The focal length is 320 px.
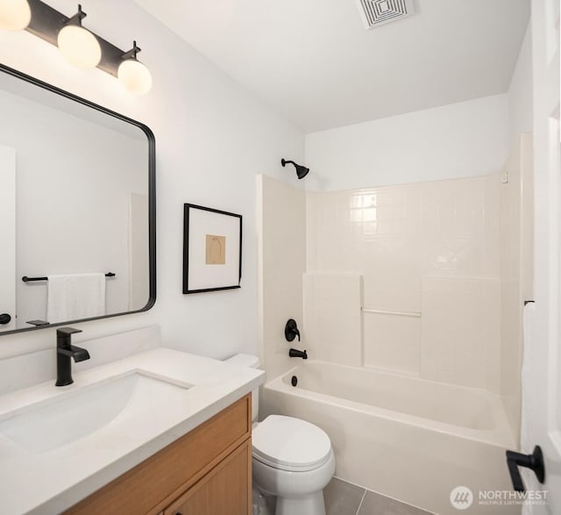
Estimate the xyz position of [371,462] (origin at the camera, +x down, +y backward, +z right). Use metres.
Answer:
(1.23, -1.90, 0.54)

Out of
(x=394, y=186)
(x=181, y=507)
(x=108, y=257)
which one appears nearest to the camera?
(x=181, y=507)

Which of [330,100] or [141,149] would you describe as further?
[330,100]

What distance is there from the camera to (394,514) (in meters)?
1.73

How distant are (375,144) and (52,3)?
225 cm

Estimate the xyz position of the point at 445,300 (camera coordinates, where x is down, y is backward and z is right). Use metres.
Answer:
(0.32, -2.38, 1.24)

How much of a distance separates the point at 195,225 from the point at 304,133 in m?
1.72

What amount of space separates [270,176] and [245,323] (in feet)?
3.59

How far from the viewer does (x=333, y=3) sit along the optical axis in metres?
1.44

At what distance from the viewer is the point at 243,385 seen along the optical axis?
1.07 metres

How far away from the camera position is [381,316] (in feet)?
8.65

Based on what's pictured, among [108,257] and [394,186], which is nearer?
[108,257]

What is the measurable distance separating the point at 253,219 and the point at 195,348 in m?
0.96

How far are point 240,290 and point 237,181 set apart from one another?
0.72 metres

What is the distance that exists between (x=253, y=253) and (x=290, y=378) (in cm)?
105

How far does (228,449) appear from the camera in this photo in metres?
1.05

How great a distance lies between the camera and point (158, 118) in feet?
5.00

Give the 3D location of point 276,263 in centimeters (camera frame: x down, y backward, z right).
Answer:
(5, -246, -3)

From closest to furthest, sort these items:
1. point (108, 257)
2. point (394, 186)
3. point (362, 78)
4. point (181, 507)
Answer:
point (181, 507), point (108, 257), point (362, 78), point (394, 186)

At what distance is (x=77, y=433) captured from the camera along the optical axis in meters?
0.99

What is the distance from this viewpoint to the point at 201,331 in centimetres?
178

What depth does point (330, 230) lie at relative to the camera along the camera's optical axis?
2.87 metres

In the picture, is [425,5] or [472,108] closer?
[425,5]
